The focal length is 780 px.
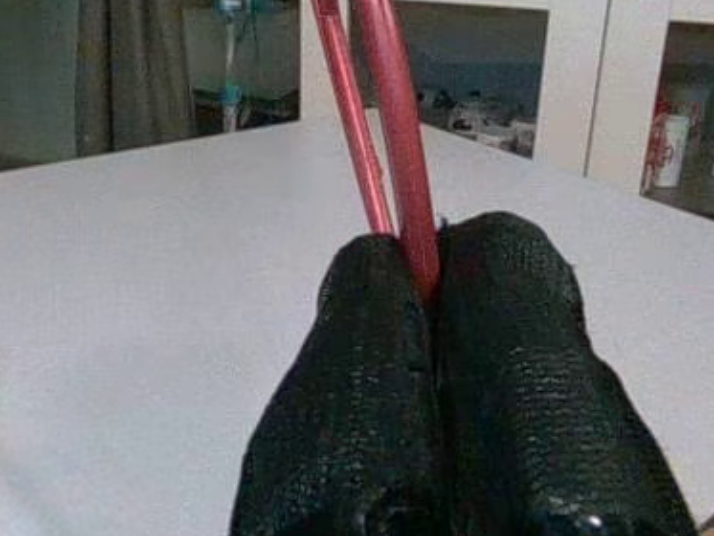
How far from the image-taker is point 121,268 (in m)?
0.482

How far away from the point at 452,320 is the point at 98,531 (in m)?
0.249

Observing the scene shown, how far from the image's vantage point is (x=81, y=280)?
0.466 m

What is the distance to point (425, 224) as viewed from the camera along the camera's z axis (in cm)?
9.2

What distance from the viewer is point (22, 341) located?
15.74 inches

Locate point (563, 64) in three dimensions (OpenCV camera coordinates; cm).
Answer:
(25.2, -24.9, 92.6)

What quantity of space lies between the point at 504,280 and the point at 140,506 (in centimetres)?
25.7

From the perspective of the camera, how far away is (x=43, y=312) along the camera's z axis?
0.428m

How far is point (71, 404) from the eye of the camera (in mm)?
355

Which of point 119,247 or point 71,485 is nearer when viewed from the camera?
point 71,485

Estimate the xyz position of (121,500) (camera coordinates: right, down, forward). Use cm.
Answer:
(-9.0, 8.8, 30.4)

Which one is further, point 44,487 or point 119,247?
point 119,247

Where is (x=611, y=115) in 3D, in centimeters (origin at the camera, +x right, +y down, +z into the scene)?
(31.1, -18.6, 93.4)

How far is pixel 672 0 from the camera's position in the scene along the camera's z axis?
86.1cm

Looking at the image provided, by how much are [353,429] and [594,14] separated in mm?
929

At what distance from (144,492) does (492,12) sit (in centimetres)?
80.0

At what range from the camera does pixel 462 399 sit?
0.071 meters

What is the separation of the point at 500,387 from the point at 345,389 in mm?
13

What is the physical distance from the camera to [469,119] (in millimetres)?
1097
